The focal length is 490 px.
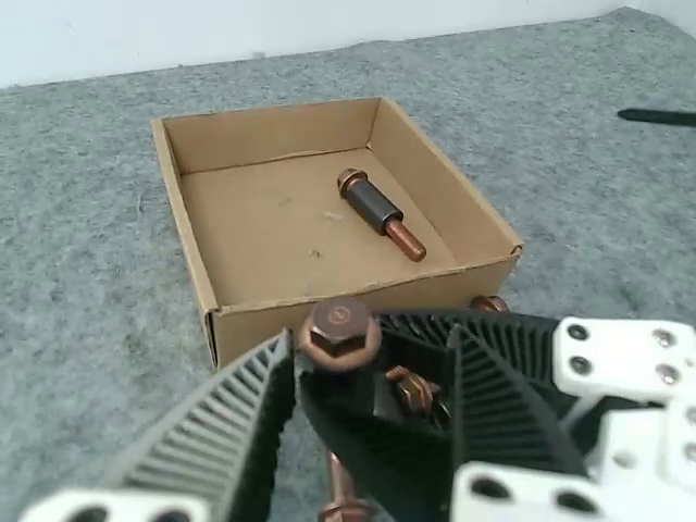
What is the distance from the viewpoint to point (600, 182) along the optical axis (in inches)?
15.03

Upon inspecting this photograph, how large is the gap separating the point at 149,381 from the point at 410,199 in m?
0.210

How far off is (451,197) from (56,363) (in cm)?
23.8

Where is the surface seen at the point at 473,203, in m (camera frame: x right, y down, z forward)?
(0.075, -0.037, 0.291)

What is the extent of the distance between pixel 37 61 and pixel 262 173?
0.812 feet

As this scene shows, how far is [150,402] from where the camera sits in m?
0.230

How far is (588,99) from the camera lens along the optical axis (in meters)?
0.463

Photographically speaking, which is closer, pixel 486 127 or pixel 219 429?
pixel 219 429

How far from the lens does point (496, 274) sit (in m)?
0.263

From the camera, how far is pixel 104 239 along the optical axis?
0.965 feet

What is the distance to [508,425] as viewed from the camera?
0.091m

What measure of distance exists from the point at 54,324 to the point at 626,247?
0.353 m

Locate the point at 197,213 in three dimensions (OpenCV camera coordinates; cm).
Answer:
(-10.0, -3.5, 32.7)

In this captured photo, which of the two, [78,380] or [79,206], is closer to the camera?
[78,380]

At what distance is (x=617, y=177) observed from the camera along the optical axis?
386 mm

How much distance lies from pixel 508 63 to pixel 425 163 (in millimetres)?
246

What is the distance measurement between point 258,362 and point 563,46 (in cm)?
55.6

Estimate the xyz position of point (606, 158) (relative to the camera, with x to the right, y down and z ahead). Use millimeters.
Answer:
(211, -88, 403)

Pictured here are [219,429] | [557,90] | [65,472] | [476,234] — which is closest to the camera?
[219,429]

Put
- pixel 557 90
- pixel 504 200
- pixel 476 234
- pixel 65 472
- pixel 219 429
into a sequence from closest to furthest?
pixel 219 429, pixel 65 472, pixel 476 234, pixel 504 200, pixel 557 90

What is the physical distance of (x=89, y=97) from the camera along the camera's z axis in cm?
40.0

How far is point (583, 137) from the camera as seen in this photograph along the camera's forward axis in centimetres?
42.1
